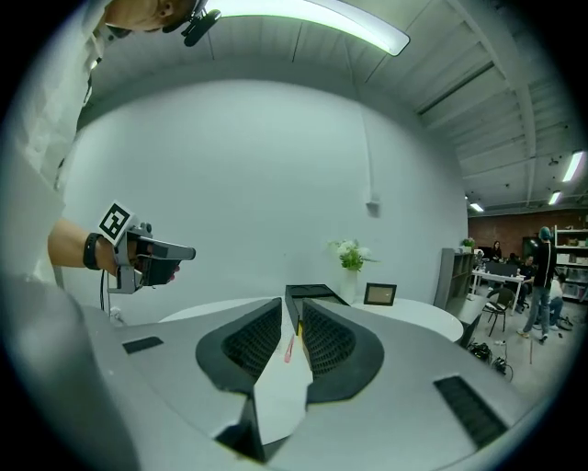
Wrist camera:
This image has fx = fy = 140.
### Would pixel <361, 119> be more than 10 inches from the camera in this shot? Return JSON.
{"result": true}

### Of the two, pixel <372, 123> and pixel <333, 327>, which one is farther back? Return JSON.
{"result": "pixel <372, 123>"}

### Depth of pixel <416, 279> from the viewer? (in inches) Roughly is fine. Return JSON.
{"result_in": 34}

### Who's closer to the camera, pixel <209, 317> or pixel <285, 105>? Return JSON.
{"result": "pixel <209, 317>"}

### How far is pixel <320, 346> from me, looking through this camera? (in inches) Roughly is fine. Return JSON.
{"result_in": 3}

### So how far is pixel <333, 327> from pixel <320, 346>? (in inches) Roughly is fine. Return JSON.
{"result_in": 1}

